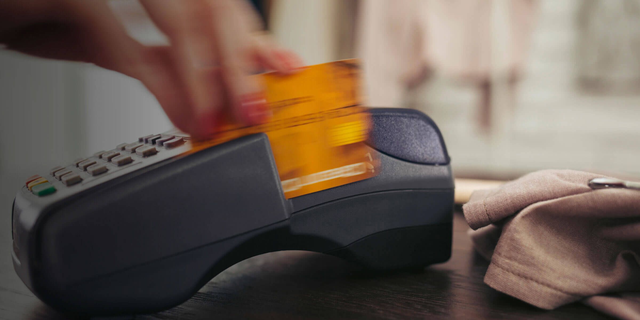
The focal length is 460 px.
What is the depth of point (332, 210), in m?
0.227
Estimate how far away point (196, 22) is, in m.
0.224
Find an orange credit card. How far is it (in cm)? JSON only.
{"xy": [314, 127], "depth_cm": 21.5}
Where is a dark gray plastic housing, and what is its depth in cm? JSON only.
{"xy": [226, 221], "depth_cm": 20.0}
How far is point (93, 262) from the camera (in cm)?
18.0
